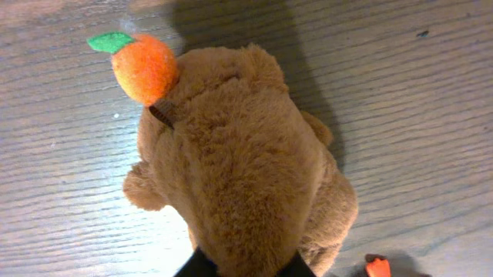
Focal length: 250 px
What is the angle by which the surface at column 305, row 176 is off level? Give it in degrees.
51
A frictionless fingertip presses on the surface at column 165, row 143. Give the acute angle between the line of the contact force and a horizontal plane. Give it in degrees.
41
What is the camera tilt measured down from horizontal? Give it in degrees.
68
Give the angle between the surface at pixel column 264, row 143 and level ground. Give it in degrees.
43
